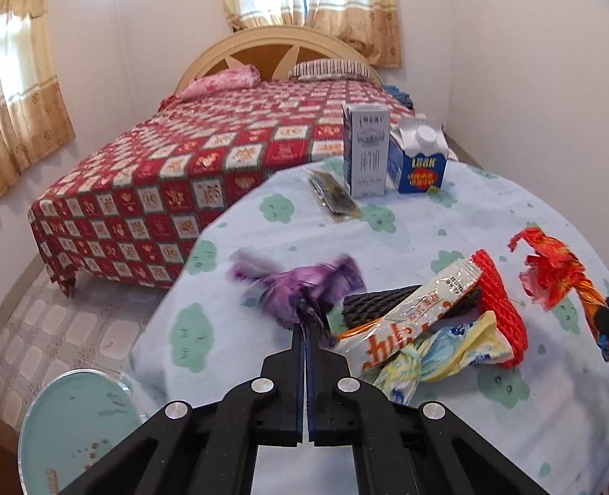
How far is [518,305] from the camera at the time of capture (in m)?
0.214

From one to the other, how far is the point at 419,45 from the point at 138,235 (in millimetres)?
2530

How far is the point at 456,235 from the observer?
1.003ft

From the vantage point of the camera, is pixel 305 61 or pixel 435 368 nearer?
pixel 435 368

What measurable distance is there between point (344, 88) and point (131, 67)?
2.358m

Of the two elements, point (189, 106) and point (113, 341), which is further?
point (189, 106)

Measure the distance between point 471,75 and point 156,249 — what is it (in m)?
2.336

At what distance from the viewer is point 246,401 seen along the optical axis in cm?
6.6

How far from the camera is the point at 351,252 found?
29.5cm

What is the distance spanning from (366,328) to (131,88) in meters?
3.200

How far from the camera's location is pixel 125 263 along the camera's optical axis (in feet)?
2.818

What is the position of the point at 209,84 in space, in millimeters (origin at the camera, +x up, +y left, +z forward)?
(1289, 732, 1783)

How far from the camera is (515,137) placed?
1.180 metres

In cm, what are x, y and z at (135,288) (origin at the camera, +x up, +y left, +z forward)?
(-18.3, 80.8, 112.0)

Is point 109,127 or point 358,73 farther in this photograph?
point 109,127

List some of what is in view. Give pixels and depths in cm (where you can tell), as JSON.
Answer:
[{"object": "bed", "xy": [197, 168], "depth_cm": 59.8}, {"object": "table", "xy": [503, 221], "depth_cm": 31.6}, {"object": "red net", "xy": [501, 301]}, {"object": "yellow packet", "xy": [450, 354], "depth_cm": 15.7}, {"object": "carton", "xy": [419, 159], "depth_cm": 35.3}, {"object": "crumpled purple wrapper", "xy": [299, 283]}]

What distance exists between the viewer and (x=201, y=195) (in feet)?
2.094

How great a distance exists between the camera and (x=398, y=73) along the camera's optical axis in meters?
1.991
